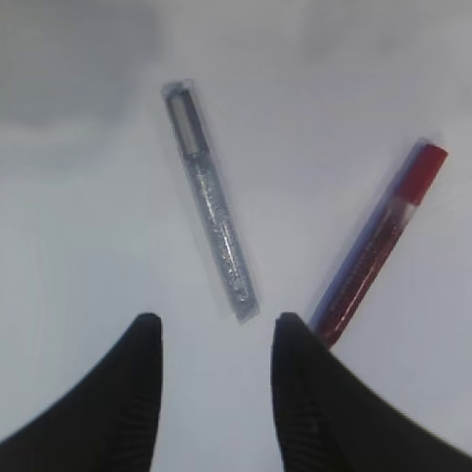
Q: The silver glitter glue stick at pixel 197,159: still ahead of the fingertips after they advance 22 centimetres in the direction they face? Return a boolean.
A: False
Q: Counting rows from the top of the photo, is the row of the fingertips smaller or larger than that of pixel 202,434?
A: Smaller
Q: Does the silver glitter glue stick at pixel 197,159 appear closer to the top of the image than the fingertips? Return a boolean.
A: True
